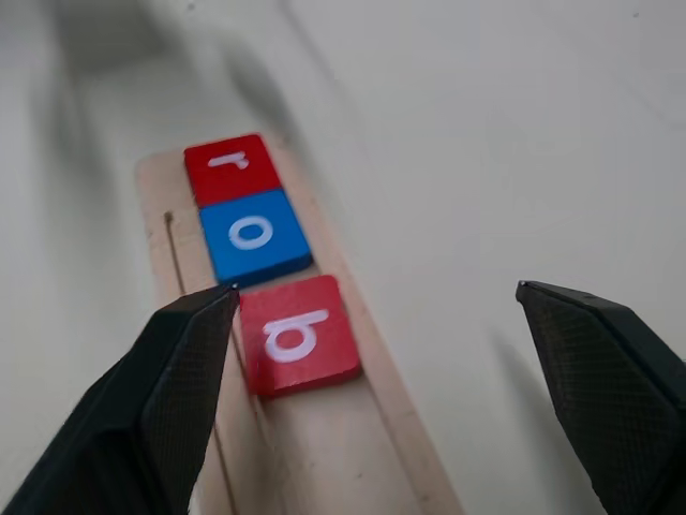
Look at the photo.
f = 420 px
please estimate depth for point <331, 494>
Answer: The depth of point <331, 494> is 4.3 inches.
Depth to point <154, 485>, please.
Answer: The camera sees point <154, 485> at a depth of 2.4 inches.
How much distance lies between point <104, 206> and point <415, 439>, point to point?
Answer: Measured point to point, point <104, 206> and point <415, 439> are 5.3 inches apart.
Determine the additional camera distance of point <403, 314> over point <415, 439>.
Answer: Point <403, 314> sits deeper in the scene than point <415, 439>, by 1.1 inches.
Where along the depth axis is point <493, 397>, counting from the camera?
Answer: The image puts point <493, 397> at a depth of 5.2 inches.
